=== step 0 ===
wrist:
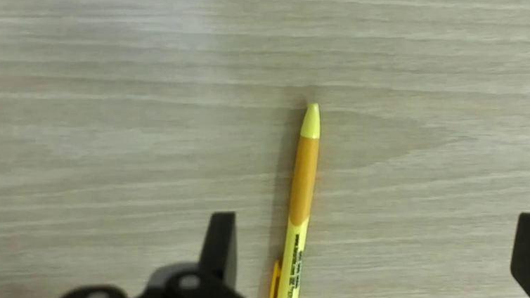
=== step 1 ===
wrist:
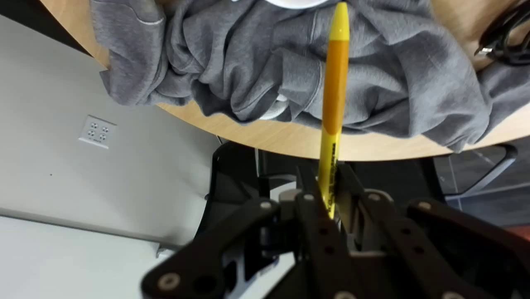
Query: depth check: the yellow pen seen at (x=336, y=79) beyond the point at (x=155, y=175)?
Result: no
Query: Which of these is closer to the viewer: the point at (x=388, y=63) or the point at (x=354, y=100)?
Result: the point at (x=388, y=63)
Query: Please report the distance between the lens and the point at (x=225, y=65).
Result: ~37.8 centimeters
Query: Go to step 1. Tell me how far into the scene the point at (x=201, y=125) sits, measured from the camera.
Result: ~65.2 centimeters
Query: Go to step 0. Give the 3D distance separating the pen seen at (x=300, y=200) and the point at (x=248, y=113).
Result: ~4.9 centimeters
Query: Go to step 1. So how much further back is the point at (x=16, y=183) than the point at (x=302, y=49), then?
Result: ~74.0 centimeters
